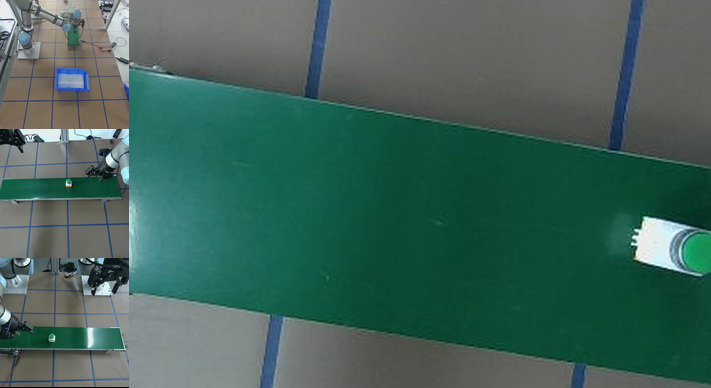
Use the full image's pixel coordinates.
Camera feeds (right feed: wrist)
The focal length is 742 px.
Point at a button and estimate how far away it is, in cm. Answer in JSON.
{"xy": [678, 249], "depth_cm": 47.2}
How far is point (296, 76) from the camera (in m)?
0.579
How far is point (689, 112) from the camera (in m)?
0.589
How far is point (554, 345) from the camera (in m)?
0.515
